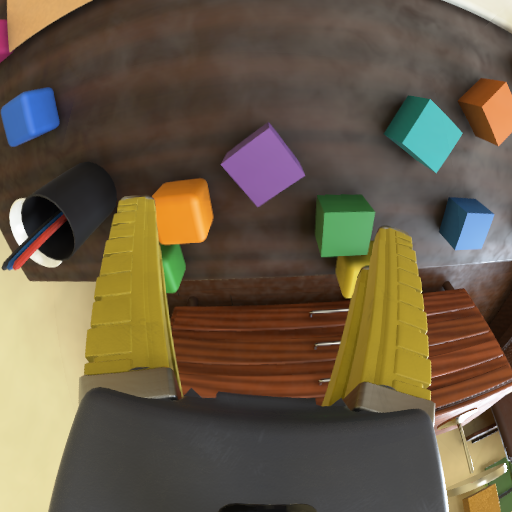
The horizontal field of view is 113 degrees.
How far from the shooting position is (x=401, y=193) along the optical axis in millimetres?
267

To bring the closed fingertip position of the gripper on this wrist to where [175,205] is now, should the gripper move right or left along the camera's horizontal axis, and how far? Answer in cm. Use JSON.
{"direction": "left", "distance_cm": 7.9}

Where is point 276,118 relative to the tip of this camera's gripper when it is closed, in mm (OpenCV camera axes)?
(15, -125, 81)

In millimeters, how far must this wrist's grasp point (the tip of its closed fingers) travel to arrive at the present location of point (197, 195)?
113

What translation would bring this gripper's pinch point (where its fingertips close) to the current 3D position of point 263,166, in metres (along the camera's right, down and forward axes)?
(0.001, -0.069, 0.070)

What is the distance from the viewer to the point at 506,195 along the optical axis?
0.248 m

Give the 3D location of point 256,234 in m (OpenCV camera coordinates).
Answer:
(0.001, -0.026, 0.309)

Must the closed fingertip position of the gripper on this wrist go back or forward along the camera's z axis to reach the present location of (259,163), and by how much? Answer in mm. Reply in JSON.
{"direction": "forward", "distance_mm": 68}

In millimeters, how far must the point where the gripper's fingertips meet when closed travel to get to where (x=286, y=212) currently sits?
152

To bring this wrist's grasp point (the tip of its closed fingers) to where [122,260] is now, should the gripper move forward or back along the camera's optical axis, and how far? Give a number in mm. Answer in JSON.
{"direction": "back", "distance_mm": 61}

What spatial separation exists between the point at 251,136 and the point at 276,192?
5.9 centimetres

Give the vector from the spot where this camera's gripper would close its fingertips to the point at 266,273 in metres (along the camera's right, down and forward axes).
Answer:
(0.009, 0.032, 0.198)

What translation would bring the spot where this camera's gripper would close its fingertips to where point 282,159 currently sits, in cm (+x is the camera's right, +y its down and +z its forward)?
(1.8, -7.4, 6.5)

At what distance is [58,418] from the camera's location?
58.3 centimetres

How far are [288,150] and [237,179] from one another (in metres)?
0.054

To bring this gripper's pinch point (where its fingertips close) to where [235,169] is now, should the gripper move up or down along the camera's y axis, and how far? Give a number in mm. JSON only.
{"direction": "up", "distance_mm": 67}

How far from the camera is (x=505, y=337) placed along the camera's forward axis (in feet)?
4.102

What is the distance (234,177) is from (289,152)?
0.055 metres

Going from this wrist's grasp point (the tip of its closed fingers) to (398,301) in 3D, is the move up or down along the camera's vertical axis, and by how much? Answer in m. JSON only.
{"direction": "down", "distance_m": 0.026}

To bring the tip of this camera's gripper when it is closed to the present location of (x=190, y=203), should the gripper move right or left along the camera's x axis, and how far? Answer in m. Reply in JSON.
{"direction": "left", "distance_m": 0.065}
